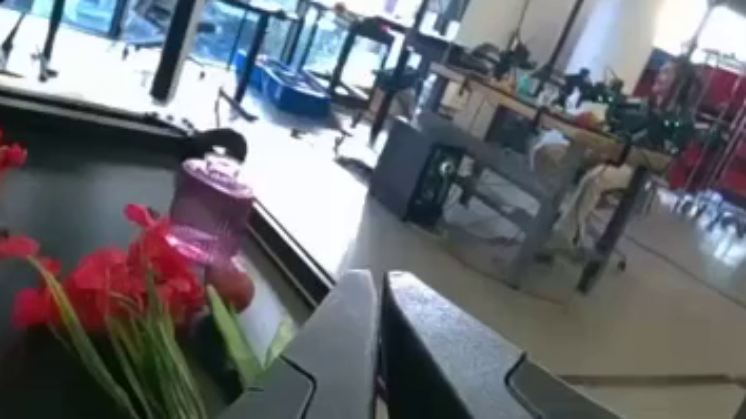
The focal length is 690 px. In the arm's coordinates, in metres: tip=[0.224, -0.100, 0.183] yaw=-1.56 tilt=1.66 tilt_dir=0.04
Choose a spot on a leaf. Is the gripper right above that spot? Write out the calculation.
Leaf: at (234, 342)
Spot straight below the gripper: below the image
Offset right in the image ≈ -0.007 m
Offset up in the image ≈ 0.288 m
Image right, in the arm's axes = (cos(yaw), sin(yaw)) = (cos(-1.56), sin(-1.56)) = (0.011, -1.000)
Image up, in the arm's axes = (-sin(yaw), cos(yaw)) = (1.000, 0.011)
Move = offset right × image right + offset up × image up = -0.007 × (0.011, -1.000) + 0.288 × (1.000, 0.011) = (0.288, 0.010) m
New position = tip + move = (0.224, -0.100) + (0.288, 0.010) = (0.512, -0.090) m
Length of the move = √(0.288² + 0.010²) = 0.288 m
Lined up (within 0.02 m)? 0.288 ≥ 0.02, so no
